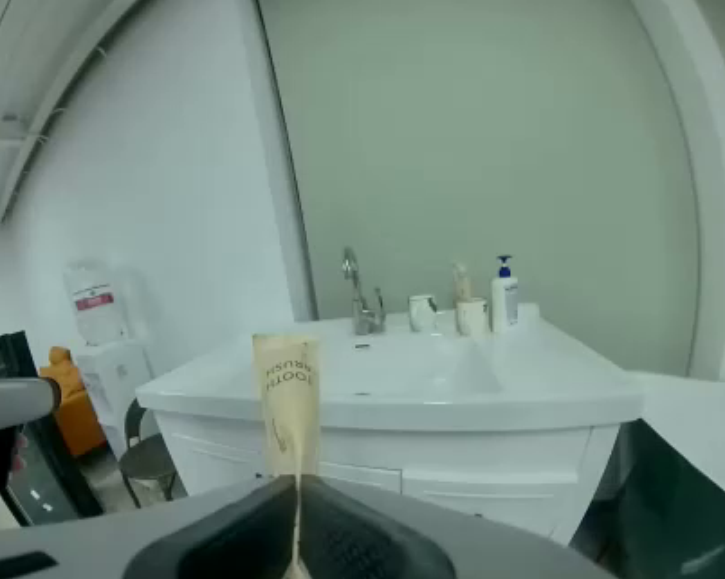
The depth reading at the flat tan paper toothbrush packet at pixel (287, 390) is 10.8 centimeters.
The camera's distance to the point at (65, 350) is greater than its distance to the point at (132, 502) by 67.2 centimeters.
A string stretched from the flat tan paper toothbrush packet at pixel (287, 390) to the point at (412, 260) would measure 92.0 centimeters.
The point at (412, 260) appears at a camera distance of 99.2 centimeters.
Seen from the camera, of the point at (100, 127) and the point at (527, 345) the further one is the point at (100, 127).
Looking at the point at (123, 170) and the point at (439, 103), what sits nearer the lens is the point at (439, 103).
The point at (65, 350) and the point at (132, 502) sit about 170.9 centimeters from each other.
